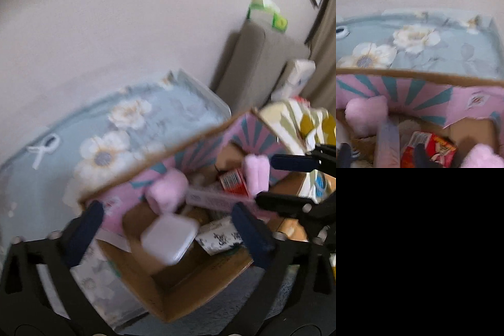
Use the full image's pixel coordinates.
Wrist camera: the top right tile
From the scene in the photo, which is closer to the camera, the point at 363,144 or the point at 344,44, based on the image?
the point at 363,144

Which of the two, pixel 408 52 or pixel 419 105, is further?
pixel 408 52

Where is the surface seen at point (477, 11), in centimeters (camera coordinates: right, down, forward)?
(13.4, -16.0, 33.7)

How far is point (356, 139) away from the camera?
21.5cm

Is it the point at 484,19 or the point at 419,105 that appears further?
the point at 484,19

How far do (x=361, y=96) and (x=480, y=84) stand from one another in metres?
0.151

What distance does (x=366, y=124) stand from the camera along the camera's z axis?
0.200 meters

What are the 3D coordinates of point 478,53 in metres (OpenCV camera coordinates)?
(0.124, -0.065, 0.336)

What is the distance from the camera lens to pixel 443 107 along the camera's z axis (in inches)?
7.89

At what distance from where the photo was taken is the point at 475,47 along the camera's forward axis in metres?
0.345

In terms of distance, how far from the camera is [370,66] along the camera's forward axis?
328 mm

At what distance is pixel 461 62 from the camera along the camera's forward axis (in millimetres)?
328

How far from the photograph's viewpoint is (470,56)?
33.4 cm

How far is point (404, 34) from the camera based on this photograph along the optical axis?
0.373m

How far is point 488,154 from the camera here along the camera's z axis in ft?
0.545

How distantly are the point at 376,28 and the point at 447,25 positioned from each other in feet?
0.561

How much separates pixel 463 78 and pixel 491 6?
24.6 cm

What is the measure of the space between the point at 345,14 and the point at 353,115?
0.982ft

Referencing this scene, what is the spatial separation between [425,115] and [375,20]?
0.288 m

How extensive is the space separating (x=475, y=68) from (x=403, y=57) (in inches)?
5.69

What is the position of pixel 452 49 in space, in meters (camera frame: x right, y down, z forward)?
(0.069, -0.072, 0.345)
